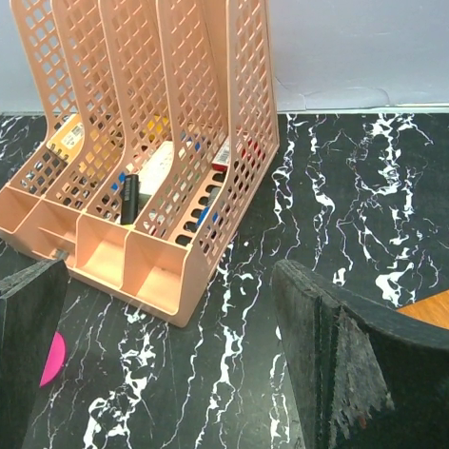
Relative to the end effector, the organizer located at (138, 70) falls on the left.
The camera depth at the organizer is 20 in.
